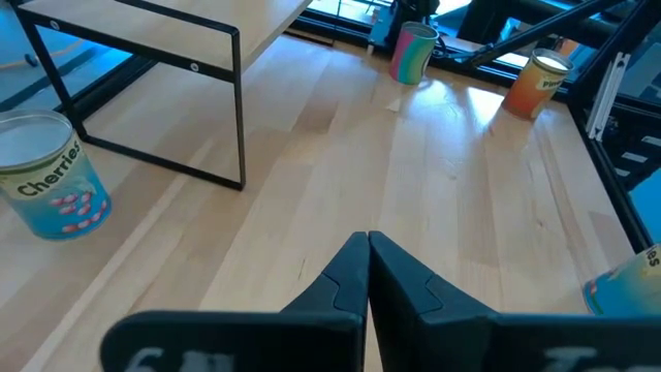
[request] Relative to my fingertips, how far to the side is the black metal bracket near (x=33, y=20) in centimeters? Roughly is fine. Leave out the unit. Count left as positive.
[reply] +27
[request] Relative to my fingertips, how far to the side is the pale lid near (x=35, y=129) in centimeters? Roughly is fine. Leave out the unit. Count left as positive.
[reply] +25
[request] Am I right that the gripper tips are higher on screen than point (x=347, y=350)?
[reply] yes
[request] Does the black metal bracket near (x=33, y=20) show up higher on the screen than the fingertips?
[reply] yes
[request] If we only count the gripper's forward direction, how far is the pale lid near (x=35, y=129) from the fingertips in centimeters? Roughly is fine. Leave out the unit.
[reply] 17
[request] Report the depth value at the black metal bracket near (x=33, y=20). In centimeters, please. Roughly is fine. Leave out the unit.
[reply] 29
